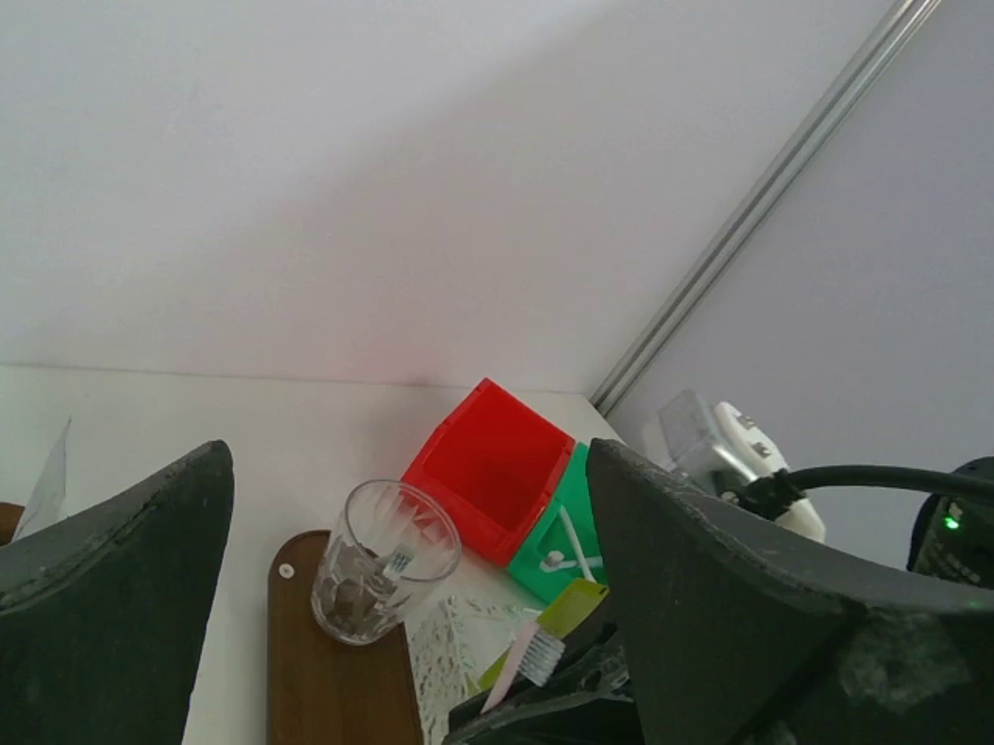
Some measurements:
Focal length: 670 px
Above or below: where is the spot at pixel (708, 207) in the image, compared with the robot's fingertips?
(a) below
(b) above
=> b
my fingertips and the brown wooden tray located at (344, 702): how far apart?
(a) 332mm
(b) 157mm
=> a
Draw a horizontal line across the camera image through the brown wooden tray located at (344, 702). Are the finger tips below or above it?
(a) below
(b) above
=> b
